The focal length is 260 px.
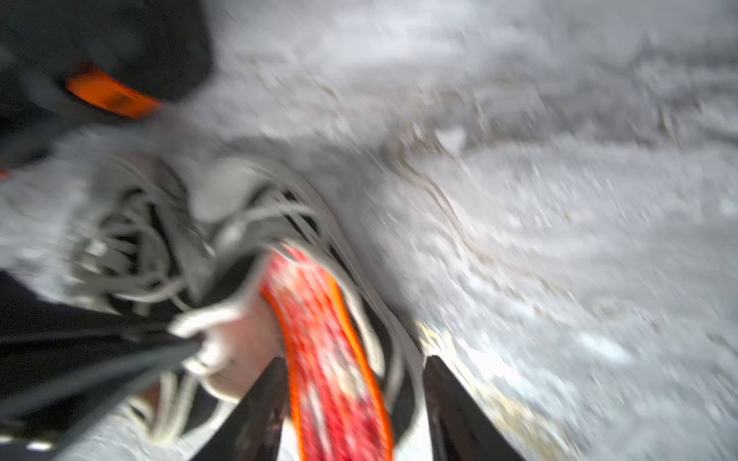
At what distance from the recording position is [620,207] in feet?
0.601

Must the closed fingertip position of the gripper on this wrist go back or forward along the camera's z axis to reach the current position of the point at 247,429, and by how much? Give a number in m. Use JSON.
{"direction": "back", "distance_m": 0.032}

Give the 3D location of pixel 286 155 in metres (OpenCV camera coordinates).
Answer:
(-0.063, -0.058, 0.232)

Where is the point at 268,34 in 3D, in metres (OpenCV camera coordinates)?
(-0.079, -0.159, 0.230)

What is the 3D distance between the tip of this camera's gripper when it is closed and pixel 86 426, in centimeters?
11.9

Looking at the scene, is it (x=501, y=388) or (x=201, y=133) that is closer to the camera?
(x=501, y=388)

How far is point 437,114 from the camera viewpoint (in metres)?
0.205

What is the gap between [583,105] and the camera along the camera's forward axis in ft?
0.607

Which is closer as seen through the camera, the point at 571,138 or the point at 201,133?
the point at 571,138

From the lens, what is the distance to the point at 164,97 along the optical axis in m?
0.232

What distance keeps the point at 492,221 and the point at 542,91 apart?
0.313 feet

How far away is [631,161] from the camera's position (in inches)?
7.11

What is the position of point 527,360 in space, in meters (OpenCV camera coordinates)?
(0.132, 0.097, 0.200)

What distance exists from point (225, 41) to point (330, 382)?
0.283m

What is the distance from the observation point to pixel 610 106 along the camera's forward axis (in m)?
0.182

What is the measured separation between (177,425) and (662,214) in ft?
1.192

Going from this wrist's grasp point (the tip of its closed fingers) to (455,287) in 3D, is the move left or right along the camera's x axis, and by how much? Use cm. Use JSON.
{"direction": "right", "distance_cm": 7.9}

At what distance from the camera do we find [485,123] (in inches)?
7.81

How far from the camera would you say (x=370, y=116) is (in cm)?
21.6

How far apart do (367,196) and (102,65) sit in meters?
0.213

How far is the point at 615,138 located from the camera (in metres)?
0.182

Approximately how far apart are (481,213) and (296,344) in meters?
0.164

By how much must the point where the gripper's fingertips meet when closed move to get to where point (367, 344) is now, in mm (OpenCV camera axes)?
(6, 19, 67)

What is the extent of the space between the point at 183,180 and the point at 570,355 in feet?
1.190

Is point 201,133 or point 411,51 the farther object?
point 201,133
